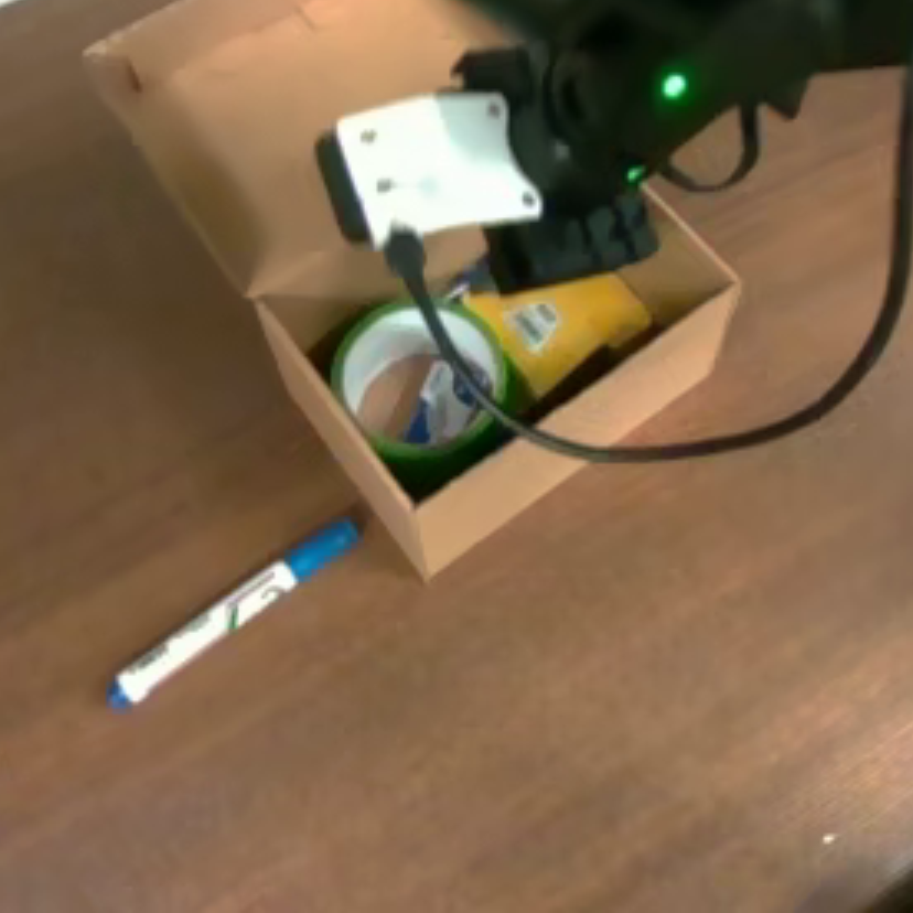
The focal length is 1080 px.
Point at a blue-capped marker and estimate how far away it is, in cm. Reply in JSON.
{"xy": [322, 547], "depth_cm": 53.6}
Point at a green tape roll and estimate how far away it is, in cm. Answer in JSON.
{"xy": [388, 335], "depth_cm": 56.6}
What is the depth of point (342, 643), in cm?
52.6
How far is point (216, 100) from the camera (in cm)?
54.3
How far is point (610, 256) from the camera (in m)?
0.44
